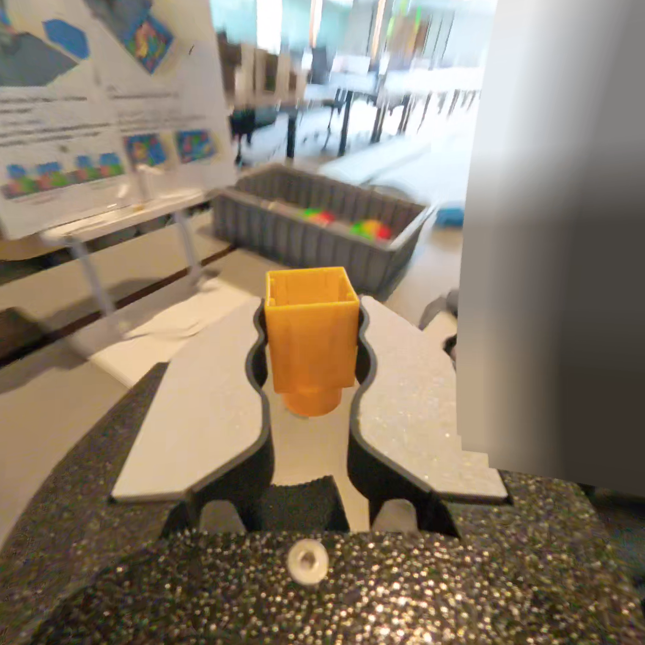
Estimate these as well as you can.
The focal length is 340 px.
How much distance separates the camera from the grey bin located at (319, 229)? Roughly 58.8 cm
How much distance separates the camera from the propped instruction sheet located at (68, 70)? Roughly 31.4 cm
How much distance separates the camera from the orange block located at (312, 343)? Roughly 12.4 cm
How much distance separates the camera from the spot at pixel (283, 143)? Roughly 383.7 cm
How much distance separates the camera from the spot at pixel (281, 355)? Roughly 12.6 cm
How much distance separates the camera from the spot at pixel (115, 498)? Roughly 6.0 cm
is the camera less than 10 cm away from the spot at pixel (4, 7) No
